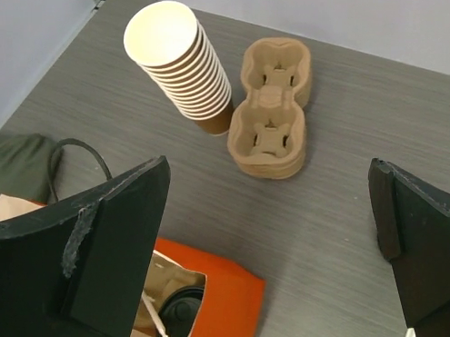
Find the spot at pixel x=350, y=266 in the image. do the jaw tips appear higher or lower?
higher
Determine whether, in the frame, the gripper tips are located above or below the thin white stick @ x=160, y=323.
above
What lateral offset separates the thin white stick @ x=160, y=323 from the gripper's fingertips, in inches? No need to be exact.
left: 5
